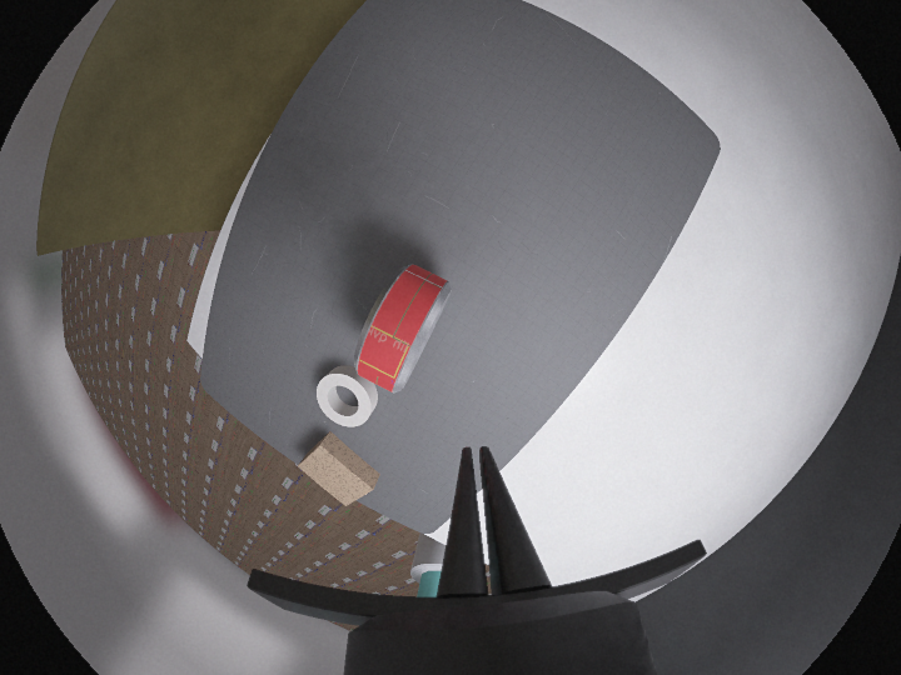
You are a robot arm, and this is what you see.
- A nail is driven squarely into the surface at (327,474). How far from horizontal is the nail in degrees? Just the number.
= 90
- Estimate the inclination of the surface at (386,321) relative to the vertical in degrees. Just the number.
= 71
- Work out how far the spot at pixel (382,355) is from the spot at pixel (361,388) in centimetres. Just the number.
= 9.9
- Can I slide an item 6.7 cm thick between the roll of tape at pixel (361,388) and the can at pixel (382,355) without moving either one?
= no
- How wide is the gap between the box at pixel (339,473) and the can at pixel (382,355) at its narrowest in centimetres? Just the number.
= 11.9
